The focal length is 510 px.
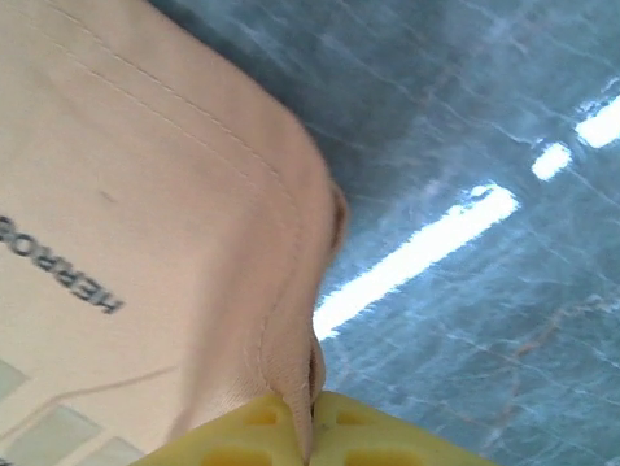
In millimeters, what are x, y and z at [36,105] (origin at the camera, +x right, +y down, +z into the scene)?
(-59, -27, 108)

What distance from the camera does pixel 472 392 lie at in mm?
140

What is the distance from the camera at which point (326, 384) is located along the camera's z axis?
144 mm

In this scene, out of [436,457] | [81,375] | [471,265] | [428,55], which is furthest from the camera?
[81,375]

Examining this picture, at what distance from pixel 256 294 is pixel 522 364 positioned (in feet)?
0.24

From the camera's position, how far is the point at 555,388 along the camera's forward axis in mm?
136

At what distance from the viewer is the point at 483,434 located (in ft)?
0.48

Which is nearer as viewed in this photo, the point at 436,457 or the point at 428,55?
the point at 436,457

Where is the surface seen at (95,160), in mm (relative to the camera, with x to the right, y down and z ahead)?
(-48, -16, 114)

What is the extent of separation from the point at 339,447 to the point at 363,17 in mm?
75

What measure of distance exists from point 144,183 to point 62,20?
1.44 inches

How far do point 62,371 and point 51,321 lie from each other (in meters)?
0.02

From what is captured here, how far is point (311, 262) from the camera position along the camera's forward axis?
0.375 feet

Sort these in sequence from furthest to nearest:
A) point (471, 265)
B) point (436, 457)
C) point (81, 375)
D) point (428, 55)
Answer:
point (81, 375) → point (471, 265) → point (428, 55) → point (436, 457)

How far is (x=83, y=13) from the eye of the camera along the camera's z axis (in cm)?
9.8

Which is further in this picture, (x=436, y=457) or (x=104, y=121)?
(x=104, y=121)

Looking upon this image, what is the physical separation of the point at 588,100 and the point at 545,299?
48 millimetres

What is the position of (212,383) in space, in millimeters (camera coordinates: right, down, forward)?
(-27, 42, 141)

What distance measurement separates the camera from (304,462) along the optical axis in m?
0.07

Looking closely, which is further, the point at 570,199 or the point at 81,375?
the point at 81,375

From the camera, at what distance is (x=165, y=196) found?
11.7 centimetres

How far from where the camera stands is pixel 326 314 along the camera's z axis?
0.13 m

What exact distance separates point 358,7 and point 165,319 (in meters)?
0.09
